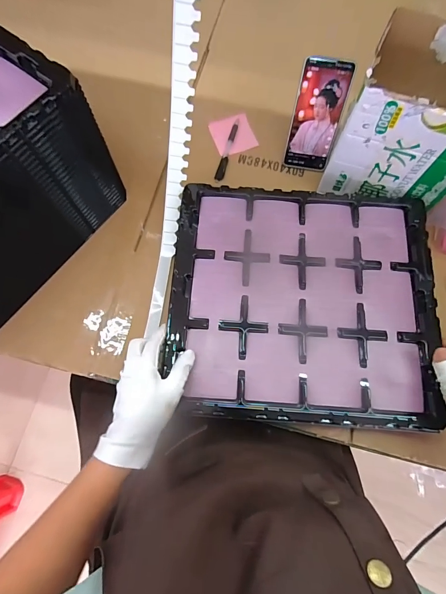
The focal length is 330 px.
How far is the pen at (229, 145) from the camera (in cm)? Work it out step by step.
Edges: (238, 119), (217, 181)
Real size across the view ≈ 12.1 cm
Apparent size = √((238 − 217)² + (181 − 119)²) = 65 px
Distance = focal length × real size ÷ apparent size = 330 × 12.1 ÷ 65 = 61.4 cm
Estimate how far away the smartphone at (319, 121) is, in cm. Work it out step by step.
Edges: (331, 58), (303, 168)
Real size across the view ≈ 18.9 cm
Apparent size = √((331 − 303)² + (168 − 58)²) = 114 px
Distance = focal length × real size ÷ apparent size = 330 × 18.9 ÷ 114 = 54.7 cm
